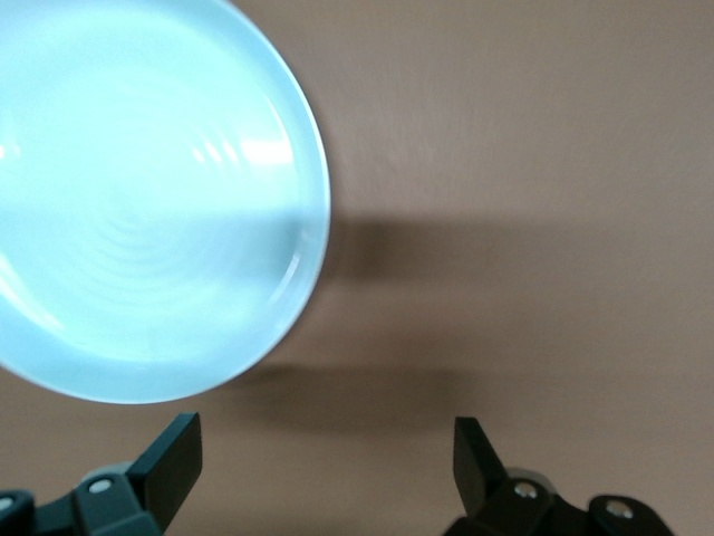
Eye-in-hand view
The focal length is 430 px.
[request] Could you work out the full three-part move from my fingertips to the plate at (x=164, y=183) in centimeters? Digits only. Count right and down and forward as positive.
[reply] -7.6, -9.4, 4.1
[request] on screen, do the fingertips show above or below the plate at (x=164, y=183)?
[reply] below
